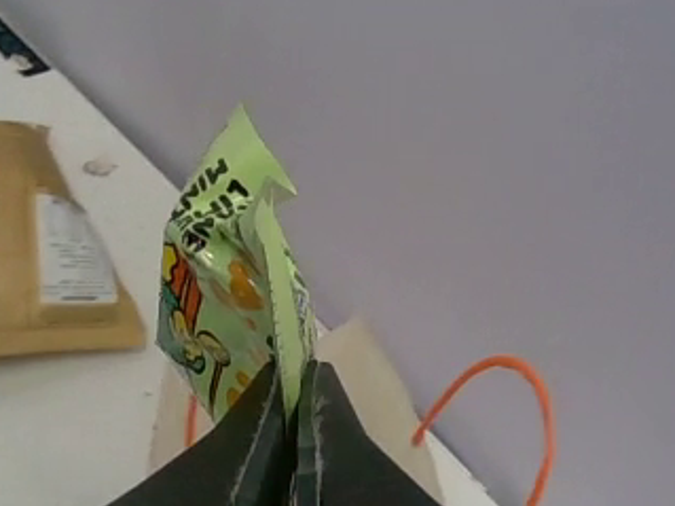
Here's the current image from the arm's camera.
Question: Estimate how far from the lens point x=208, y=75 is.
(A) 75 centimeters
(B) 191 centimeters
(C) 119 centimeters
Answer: A

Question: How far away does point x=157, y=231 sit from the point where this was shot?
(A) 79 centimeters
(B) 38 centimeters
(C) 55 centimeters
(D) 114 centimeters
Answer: A

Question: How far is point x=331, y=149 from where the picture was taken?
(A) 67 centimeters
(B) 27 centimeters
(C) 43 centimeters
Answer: A

